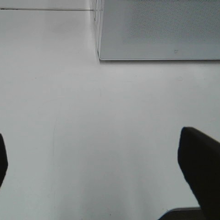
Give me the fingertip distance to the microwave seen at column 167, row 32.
42.8 cm.
